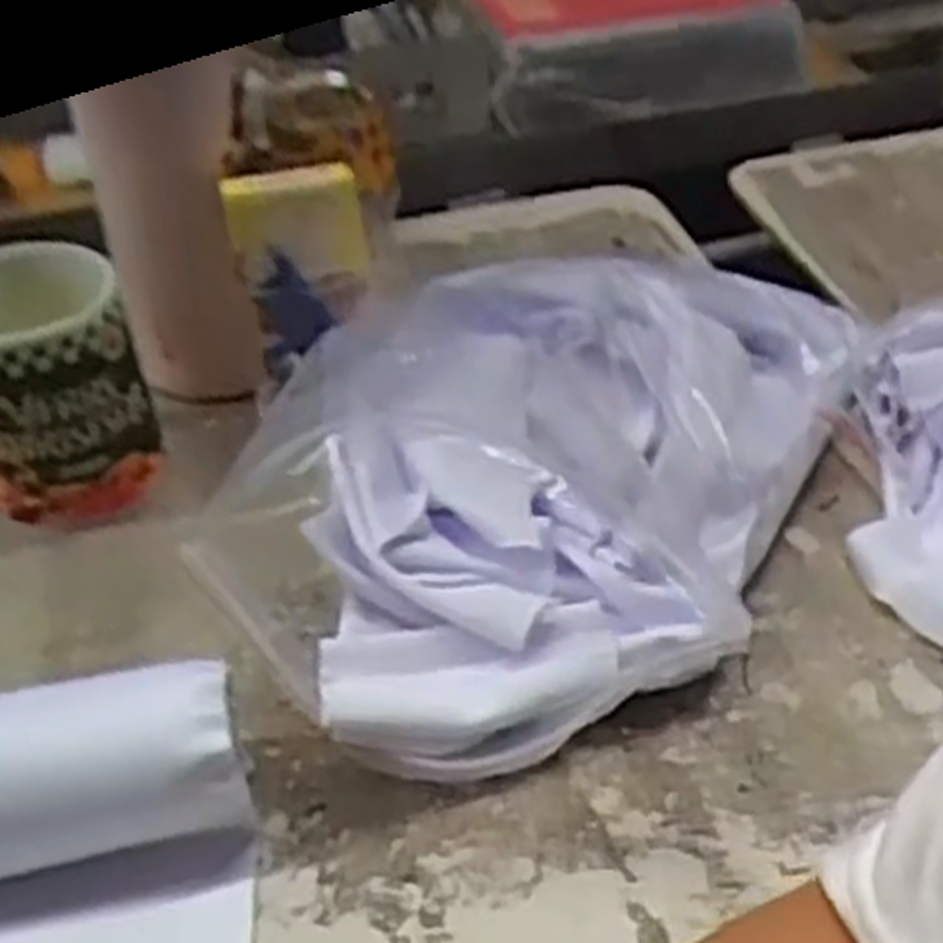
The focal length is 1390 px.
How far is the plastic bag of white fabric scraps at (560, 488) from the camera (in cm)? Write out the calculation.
Endpoints: (195, 517), (787, 517)
Actual size ≈ 24.3 cm
Apparent size = 787 − 195 = 592 px
Distance = focal length × actual size / apparent size = 1390 × 24.3 / 592 = 57.1 cm
